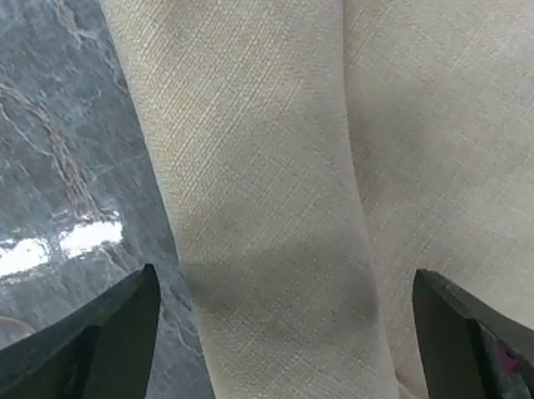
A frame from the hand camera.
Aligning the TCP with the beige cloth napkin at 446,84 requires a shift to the right.
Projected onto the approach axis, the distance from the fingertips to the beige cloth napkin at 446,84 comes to 2 inches.
